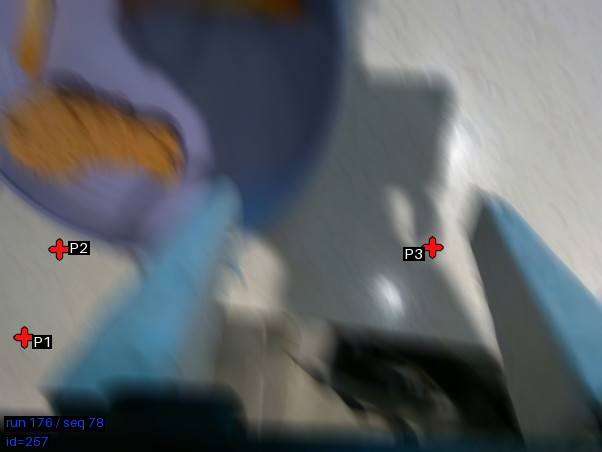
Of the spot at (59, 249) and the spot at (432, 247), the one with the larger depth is the spot at (59, 249).
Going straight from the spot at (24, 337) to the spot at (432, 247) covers 28 cm.
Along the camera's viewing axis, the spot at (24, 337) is 29 cm out.
